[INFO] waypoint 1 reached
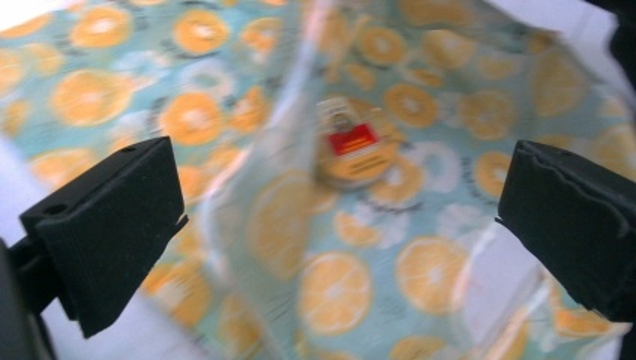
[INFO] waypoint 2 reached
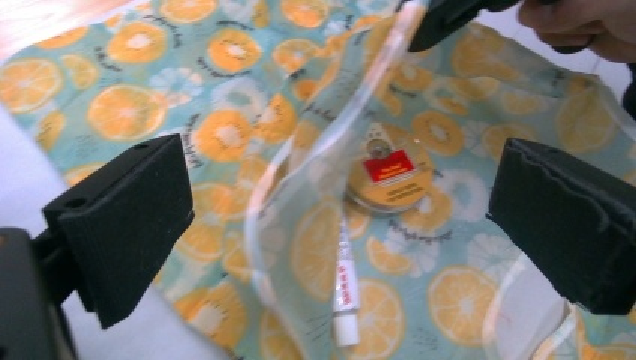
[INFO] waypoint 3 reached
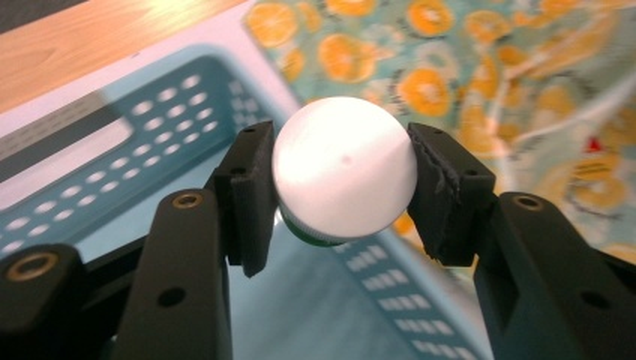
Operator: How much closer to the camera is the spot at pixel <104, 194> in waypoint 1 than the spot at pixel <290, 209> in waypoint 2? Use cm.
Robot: 9.5
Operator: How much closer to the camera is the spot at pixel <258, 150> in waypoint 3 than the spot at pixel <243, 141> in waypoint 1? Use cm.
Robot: 15.9
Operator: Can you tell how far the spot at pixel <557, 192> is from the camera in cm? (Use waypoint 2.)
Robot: 6.9
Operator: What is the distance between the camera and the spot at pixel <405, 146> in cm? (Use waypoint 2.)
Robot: 24.5
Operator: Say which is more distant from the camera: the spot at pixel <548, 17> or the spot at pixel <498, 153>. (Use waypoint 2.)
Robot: spot at pixel <498, 153>
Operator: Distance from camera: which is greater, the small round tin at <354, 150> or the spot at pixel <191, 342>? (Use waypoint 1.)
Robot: small round tin at <354, 150>
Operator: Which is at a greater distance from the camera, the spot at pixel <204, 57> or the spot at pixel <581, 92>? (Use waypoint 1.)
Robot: spot at pixel <204, 57>
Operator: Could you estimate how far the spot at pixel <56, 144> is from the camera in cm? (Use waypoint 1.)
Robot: 21.9
